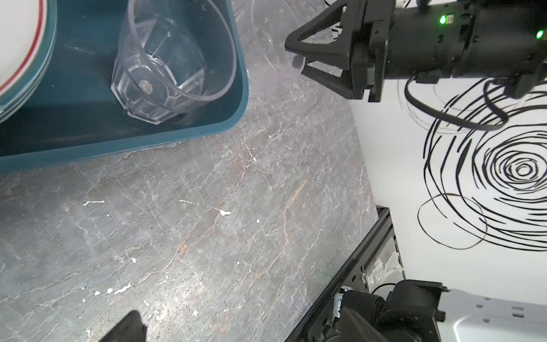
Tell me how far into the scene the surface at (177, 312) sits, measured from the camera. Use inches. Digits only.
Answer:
8.7
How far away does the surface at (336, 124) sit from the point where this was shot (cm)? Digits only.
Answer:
51.5
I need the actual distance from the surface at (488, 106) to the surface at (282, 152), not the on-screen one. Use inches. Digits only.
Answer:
15.4
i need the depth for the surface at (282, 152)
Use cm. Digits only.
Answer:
37.7
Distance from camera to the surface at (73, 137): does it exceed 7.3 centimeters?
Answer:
yes
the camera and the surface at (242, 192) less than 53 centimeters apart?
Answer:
yes
